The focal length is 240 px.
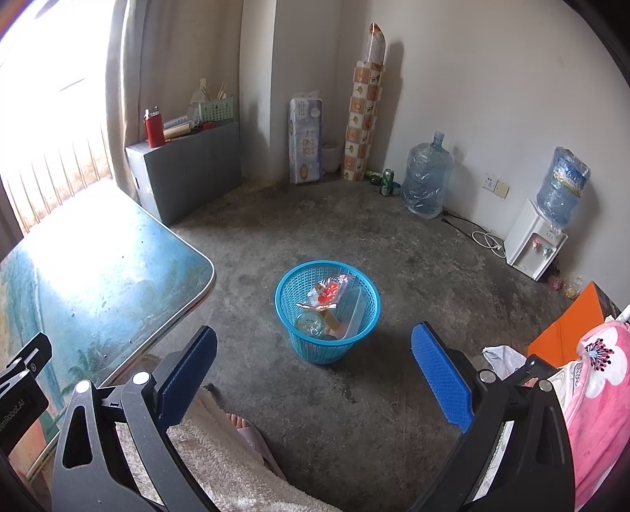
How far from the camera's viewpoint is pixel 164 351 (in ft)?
2.05

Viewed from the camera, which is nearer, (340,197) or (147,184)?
(147,184)

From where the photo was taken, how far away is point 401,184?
4.825 ft

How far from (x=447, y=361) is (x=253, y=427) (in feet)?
1.95

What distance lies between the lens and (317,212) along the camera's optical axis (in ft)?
3.95

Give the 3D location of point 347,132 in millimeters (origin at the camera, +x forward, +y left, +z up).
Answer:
(1337, -219, 790)

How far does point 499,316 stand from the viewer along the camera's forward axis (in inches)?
31.07

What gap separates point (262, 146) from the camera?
127.2 cm

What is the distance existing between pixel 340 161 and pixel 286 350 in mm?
1269

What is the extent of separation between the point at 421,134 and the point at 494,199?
600mm

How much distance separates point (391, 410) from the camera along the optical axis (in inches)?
21.83

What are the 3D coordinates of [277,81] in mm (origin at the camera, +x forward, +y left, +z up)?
(1007, 182, 939)

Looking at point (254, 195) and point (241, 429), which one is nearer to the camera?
point (241, 429)

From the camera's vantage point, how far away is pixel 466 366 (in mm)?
71

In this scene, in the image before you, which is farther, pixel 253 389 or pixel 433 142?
pixel 433 142

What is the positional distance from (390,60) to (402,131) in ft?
1.61

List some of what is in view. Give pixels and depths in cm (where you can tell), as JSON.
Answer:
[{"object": "grey cabinet", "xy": [189, 169], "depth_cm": 100.6}, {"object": "red flask", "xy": [154, 128], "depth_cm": 77.0}, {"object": "round blue mesh basket", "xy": [293, 284]}, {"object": "dispenser", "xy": [533, 244]}]

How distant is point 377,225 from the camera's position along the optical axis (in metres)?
1.16
